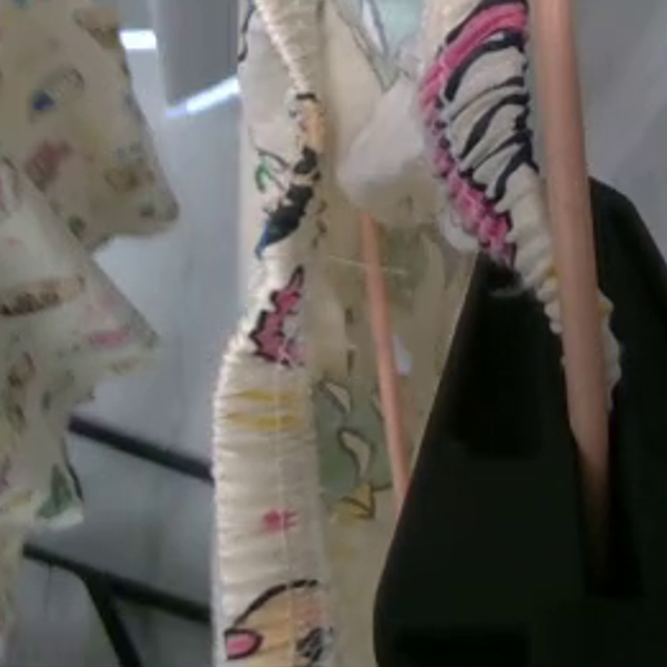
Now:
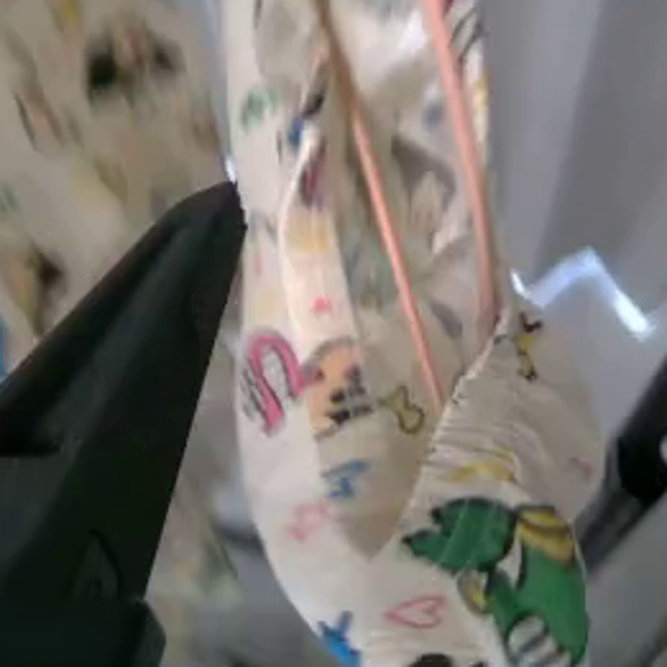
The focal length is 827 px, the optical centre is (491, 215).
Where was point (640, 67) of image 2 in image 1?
[585, 0]
